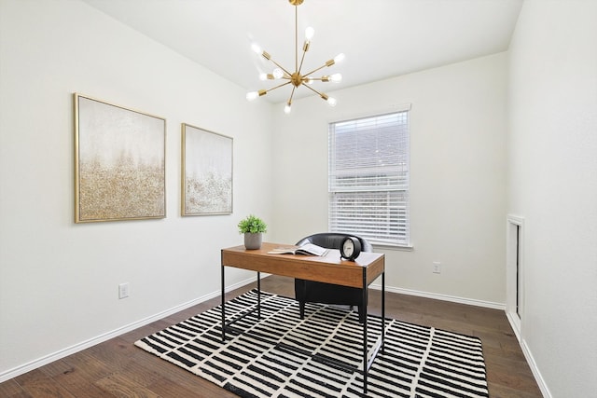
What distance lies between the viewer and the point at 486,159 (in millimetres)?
3148

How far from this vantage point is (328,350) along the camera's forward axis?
2225 mm

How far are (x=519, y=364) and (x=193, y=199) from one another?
3.27 metres

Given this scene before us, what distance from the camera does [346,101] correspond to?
3.99m

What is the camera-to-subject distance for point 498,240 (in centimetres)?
308

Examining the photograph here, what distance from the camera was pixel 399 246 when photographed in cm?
359

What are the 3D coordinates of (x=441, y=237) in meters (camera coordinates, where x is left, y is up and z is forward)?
(-1.70, -0.45, 3.38)

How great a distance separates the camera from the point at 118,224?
2.55 meters

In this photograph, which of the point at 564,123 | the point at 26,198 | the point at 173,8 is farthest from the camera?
the point at 173,8

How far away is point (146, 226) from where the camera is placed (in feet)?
9.18

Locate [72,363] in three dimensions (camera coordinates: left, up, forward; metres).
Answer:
(1.67, -1.21, 2.10)

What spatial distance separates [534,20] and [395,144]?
1.78 metres

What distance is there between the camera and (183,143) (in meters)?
3.13

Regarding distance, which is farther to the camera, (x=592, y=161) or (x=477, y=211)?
(x=477, y=211)

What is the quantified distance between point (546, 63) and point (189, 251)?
3.47 meters

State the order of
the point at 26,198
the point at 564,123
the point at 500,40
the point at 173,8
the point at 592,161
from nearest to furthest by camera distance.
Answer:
the point at 592,161 → the point at 564,123 → the point at 26,198 → the point at 173,8 → the point at 500,40

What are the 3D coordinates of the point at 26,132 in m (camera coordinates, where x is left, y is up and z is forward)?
(1.90, 0.46, 1.99)

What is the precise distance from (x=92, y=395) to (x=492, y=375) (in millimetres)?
2591

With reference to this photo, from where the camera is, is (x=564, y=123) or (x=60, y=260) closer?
(x=564, y=123)

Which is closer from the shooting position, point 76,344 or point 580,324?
point 580,324

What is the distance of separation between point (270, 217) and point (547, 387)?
360cm

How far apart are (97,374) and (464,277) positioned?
3.55 meters

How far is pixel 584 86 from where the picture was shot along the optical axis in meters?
1.29
